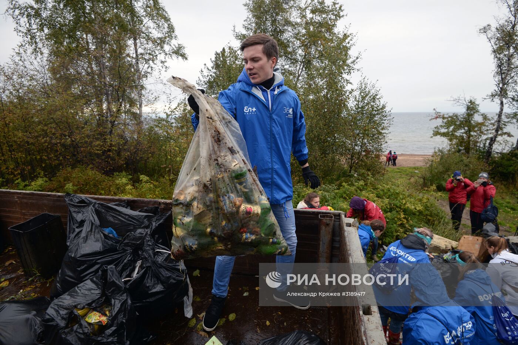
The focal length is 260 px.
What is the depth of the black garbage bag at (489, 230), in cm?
464.1
